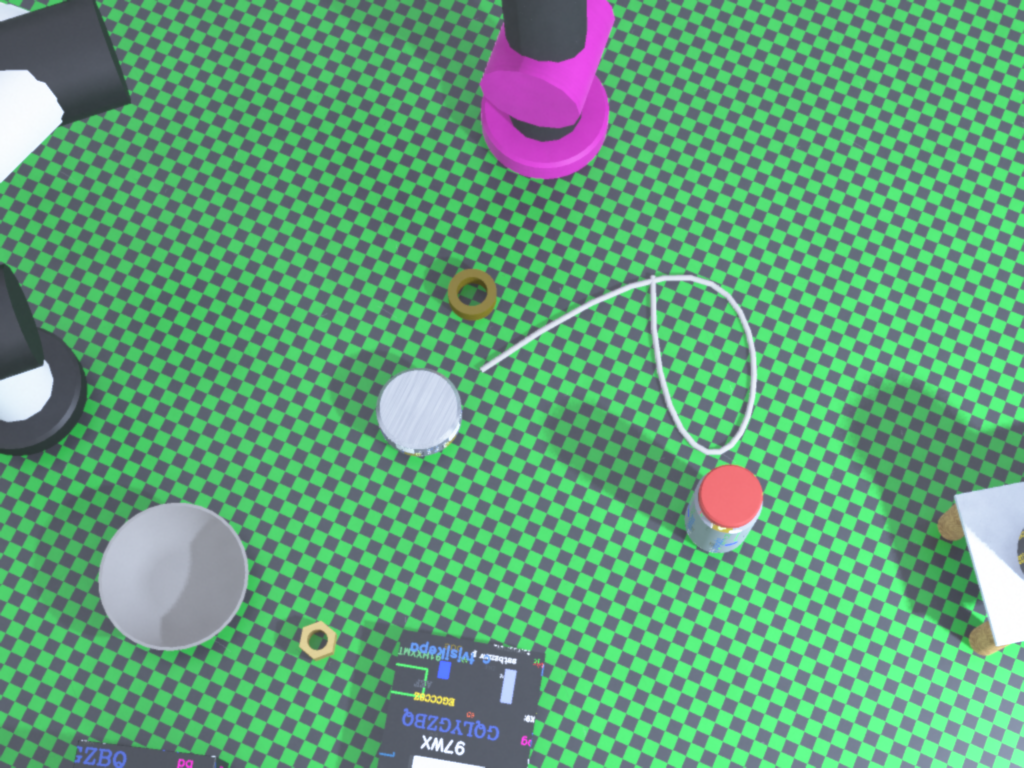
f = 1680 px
Report the depth value at the surface at <854, 649>.
1.64 m

I want to know how far the surface at <971, 183> is from the camera.
1.79 m

what depth is the nut at pixel <313, 630> at
1.63 m

depth of the bowl at pixel <173, 576>
1.66 m

Estimate the distance between the camera and the surface at <942, 273>.
1.76 m

Estimate how far the nut at pixel <313, 630> lies from the bowl at pixel <173, 576> in the physical scene.
0.15 m

how far between the surface at <775, 587> and the surface at <333, 465>
0.46 m

